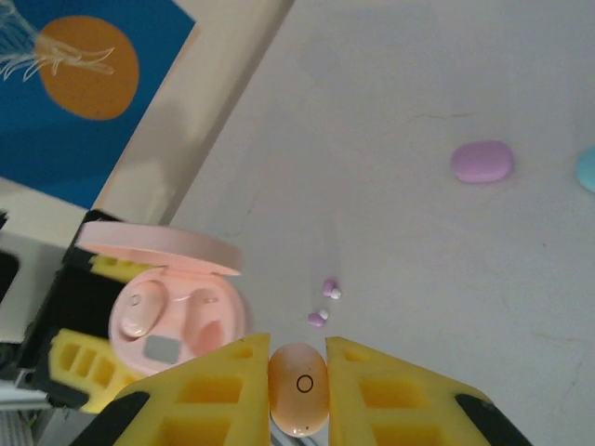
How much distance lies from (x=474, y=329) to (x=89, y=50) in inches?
27.11

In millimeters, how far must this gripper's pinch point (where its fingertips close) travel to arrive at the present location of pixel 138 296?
79

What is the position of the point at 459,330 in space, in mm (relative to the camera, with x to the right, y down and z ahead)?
(163, 108, 358)

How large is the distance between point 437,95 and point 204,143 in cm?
49.9

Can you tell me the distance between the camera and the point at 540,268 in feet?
1.103

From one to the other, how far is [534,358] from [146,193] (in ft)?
2.259

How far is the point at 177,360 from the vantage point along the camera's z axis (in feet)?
0.430

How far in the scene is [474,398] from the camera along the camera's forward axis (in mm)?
62

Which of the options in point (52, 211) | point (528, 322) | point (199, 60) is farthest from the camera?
point (199, 60)

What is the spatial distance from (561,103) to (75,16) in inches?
26.92

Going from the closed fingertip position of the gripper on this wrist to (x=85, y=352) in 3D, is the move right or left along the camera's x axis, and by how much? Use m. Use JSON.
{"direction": "left", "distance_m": 0.092}

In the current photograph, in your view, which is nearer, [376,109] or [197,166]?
[376,109]

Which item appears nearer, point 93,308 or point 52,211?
point 93,308

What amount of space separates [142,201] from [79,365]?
63.4cm

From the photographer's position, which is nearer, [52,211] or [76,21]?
[76,21]

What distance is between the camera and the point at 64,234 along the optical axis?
66.1cm

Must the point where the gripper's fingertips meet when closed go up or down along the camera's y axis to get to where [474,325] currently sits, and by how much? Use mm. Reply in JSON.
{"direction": "down", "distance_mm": 67}

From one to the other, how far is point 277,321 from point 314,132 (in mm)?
297

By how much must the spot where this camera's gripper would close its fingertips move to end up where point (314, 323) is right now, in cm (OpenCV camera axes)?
(2.3, 9.1, 35.3)

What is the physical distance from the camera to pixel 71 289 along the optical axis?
0.178 m

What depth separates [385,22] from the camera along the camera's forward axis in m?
0.574

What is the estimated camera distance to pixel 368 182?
48.5 cm

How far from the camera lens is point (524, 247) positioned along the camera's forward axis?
350mm

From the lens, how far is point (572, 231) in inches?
13.06

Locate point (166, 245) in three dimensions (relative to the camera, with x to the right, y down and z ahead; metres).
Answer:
(-0.045, 0.008, 0.127)

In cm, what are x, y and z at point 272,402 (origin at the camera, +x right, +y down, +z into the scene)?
(-0.5, 4.0, 8.0)

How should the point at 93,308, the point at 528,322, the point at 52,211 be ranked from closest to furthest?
1. the point at 93,308
2. the point at 528,322
3. the point at 52,211
